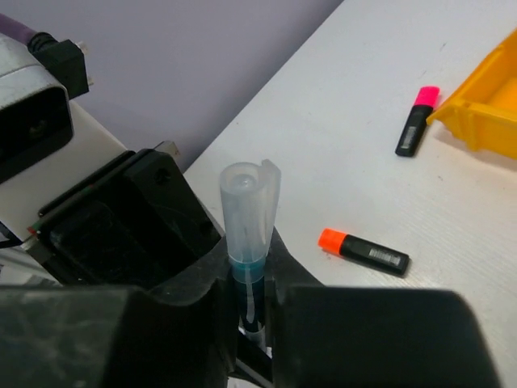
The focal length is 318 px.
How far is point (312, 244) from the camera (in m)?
0.412
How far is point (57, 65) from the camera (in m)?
0.108
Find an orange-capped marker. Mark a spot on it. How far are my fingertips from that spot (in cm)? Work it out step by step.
Where the fingertips would meet: pixel (253, 232), depth ≈ 14.9 cm
Orange-capped marker: pixel (363, 249), depth ≈ 35.5 cm
Ahead = object depth − fingertip depth = 35.5 − 14.9 = 20.6 cm
Right of the fingertips ≈ 11.5 cm
Down from the fingertips ≈ 4.6 cm
Total distance = √(ahead² + right² + down²) = √(20.6² + 11.5² + 4.6²) = 24.0 cm
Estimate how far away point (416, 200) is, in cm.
36.6
